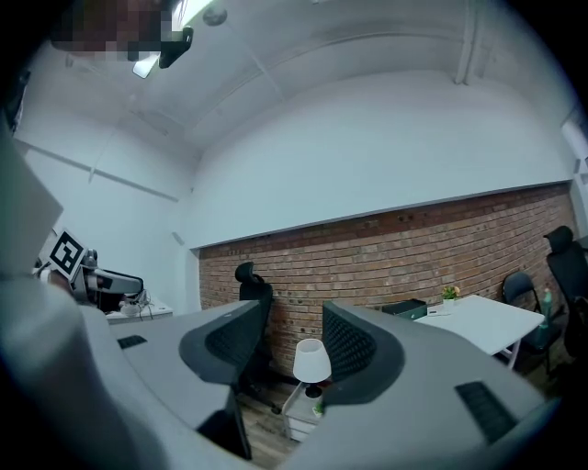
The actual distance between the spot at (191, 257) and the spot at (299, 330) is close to 177 cm.
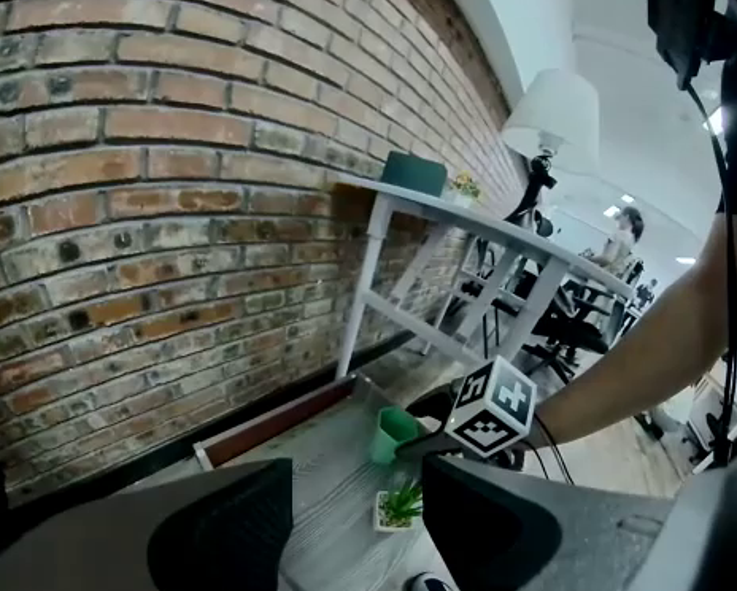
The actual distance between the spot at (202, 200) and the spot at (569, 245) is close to 502 cm.
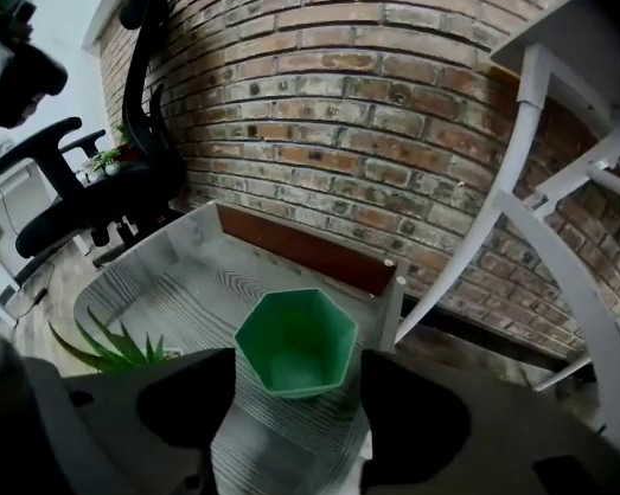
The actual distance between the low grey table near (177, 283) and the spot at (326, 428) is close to 26 cm.
